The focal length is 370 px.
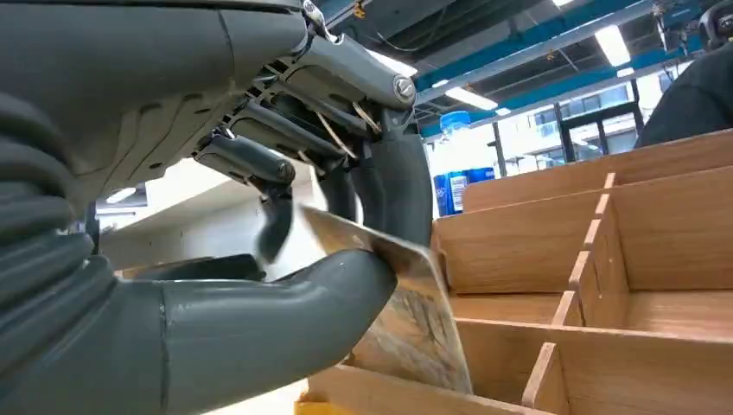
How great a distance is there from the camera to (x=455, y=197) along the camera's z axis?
332 millimetres

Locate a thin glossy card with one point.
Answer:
(406, 319)
